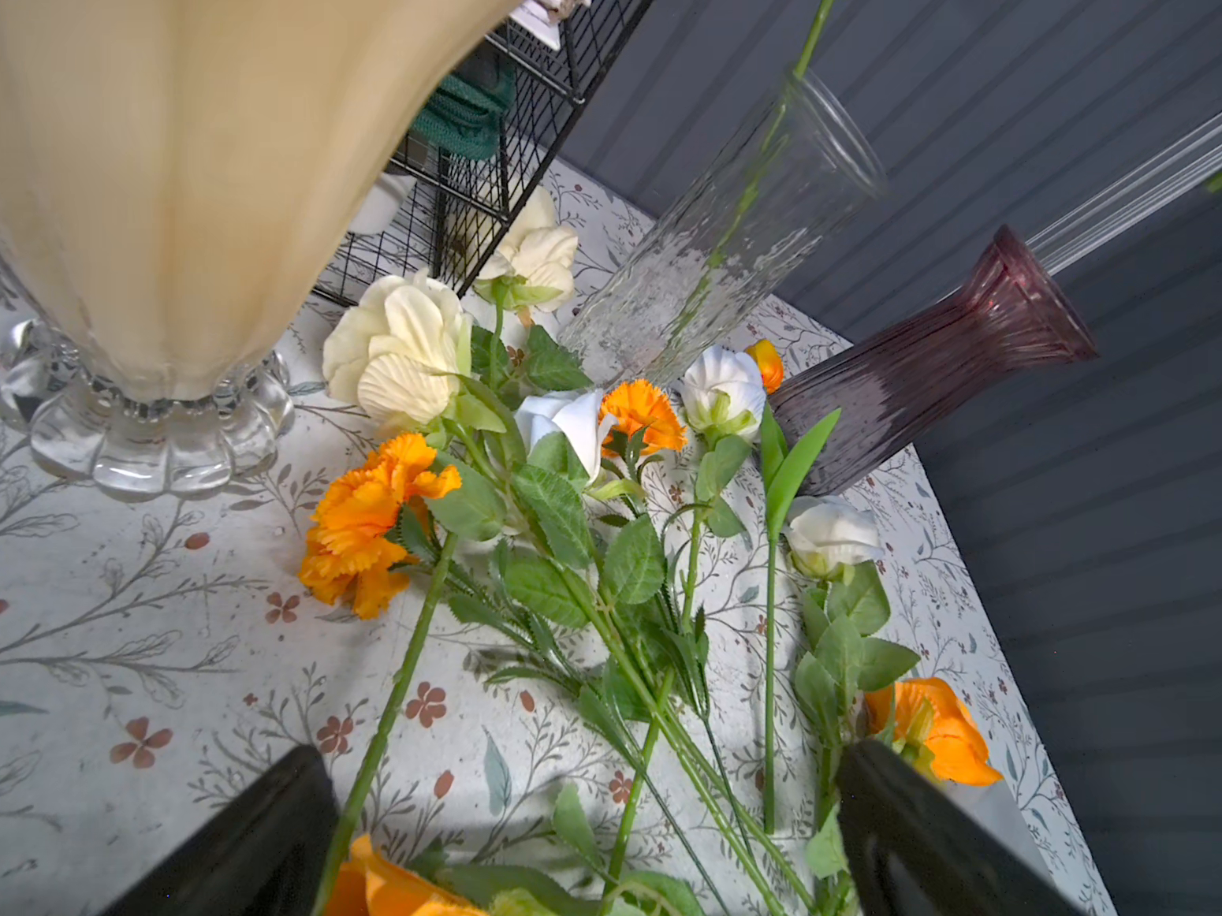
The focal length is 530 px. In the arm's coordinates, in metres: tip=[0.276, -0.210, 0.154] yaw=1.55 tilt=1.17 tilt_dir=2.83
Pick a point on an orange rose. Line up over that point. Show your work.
Orange rose: at (389, 904)
Going straight down, the gripper lands at: (362, 819)
Error right in the picture ≈ -0.005 m (measured parallel to the ground, though from here the point appears right of the landing spot)
Error up in the picture ≈ -0.020 m
Picture right, in the arm's axes = (cos(yaw), sin(yaw)) = (cos(1.55), sin(1.55)) = (0.021, 1.000)
Picture up, in the arm's axes = (-sin(yaw), cos(yaw)) = (-1.000, 0.021)
Move = error right × picture right + error up × picture up = -0.005 × (0.021, 1.000) + (-0.020) × (-1.000, 0.021) = (0.020, -0.005) m
Target = tip + move = (0.276, -0.210) + (0.020, -0.005) = (0.296, -0.215) m
Distance to move = √(0.020² + (-0.005)²) = 0.021 m
Lined up before moving (within 0.02 m)? 0.021 ≥ 0.02, so no
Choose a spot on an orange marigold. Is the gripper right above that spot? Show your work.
Orange marigold: at (641, 404)
Going straight down, the gripper lands at: (362, 819)
Error right in the picture ≈ 0.111 m
Error up in the picture ≈ 0.205 m
Picture right, in the arm's axes = (cos(yaw), sin(yaw)) = (cos(1.55), sin(1.55)) = (0.021, 1.000)
Picture up, in the arm's axes = (-sin(yaw), cos(yaw)) = (-1.000, 0.021)
Move = error right × picture right + error up × picture up = 0.111 × (0.021, 1.000) + 0.205 × (-1.000, 0.021) = (-0.203, 0.115) m
Target = tip + move = (0.276, -0.210) + (-0.203, 0.115) = (0.073, -0.095) m
Distance to move = √((-0.203)² + 0.115²) = 0.233 m
Lined up (within 0.02 m)? 0.233 ≥ 0.02, so no
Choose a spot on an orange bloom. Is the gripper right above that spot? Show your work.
Orange bloom: at (352, 556)
Going straight down, the gripper lands at: (362, 819)
Error right in the picture ≈ -0.031 m
Error up in the picture ≈ 0.073 m
Picture right, in the arm's axes = (cos(yaw), sin(yaw)) = (cos(1.55), sin(1.55)) = (0.021, 1.000)
Picture up, in the arm's axes = (-sin(yaw), cos(yaw)) = (-1.000, 0.021)
Move = error right × picture right + error up × picture up = -0.031 × (0.021, 1.000) + 0.073 × (-1.000, 0.021) = (-0.074, -0.029) m
Target = tip + move = (0.276, -0.210) + (-0.074, -0.029) = (0.202, -0.239) m
Distance to move = √((-0.074)² + (-0.029)²) = 0.079 m
Lined up (within 0.02 m)? 0.079 ≥ 0.02, so no
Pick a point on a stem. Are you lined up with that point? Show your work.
Stem: at (452, 539)
Going straight down, the gripper lands at: (362, 819)
Error right in the picture ≈ 0.010 m
Error up in the picture ≈ 0.097 m
Picture right, in the arm's axes = (cos(yaw), sin(yaw)) = (cos(1.55), sin(1.55)) = (0.021, 1.000)
Picture up, in the arm's axes = (-sin(yaw), cos(yaw)) = (-1.000, 0.021)
Move = error right × picture right + error up × picture up = 0.010 × (0.021, 1.000) + 0.097 × (-1.000, 0.021) = (-0.097, 0.012) m
Target = tip + move = (0.276, -0.210) + (-0.097, 0.012) = (0.179, -0.198) m
Distance to move = √((-0.097)² + 0.012²) = 0.098 m
Lined up (within 0.02 m)? 0.098 ≥ 0.02, so no
